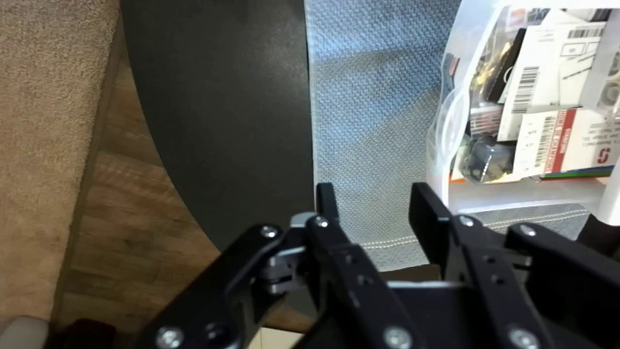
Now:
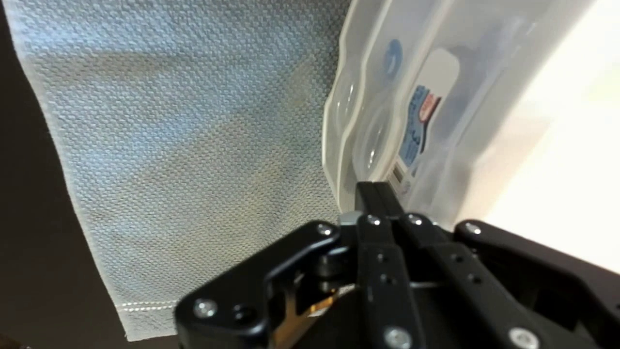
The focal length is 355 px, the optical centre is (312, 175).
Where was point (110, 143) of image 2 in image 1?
[346, 118]
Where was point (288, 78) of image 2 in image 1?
hidden
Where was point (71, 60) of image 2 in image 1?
[339, 60]
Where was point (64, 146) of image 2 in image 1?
[317, 123]
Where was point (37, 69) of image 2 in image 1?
[318, 69]
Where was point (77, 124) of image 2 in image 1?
[329, 106]
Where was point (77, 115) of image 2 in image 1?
[331, 99]
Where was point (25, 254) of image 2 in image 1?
[273, 207]
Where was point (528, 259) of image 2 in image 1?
on the gripper
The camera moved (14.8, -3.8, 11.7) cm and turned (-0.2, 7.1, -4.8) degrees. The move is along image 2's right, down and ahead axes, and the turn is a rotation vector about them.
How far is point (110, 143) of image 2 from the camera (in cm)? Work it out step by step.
In image 1: (346, 118)
Lens distortion: small
Without the rotation = (346, 118) rotated by (0.2, -7.1, 4.8) degrees = (307, 118)
Shift in x = 307 - 110 = 197 px
Pixels from centre = 307 - 312 = -5 px
Depth = (focal length * move right - pixels from centre * move ahead) / shift = (355 * 14.8 - (-5) * 11.7) / 197 = (5254 - (-58.5)) / 197 = 5312.5 / 197 = 27.0 cm
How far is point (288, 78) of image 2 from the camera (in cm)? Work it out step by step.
In image 1: hidden, so can't triangulate
Depth ~ 26.8 cm
